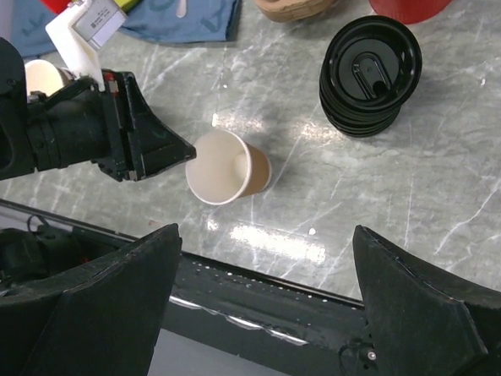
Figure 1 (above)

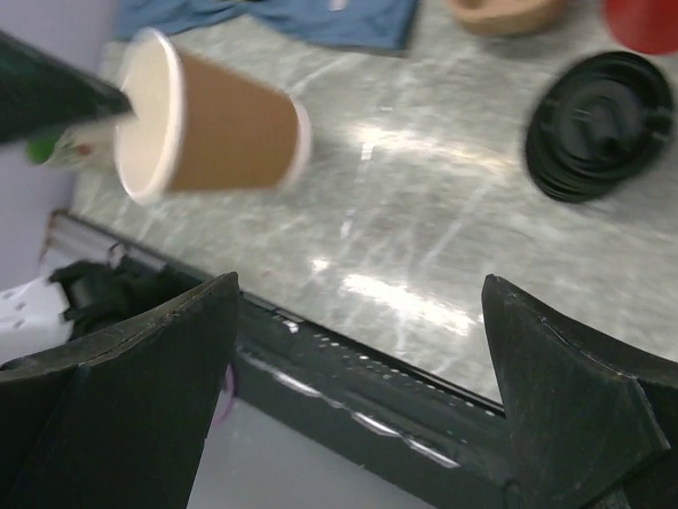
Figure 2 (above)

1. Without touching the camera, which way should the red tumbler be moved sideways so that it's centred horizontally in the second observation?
left
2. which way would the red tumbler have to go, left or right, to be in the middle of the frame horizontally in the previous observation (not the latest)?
left
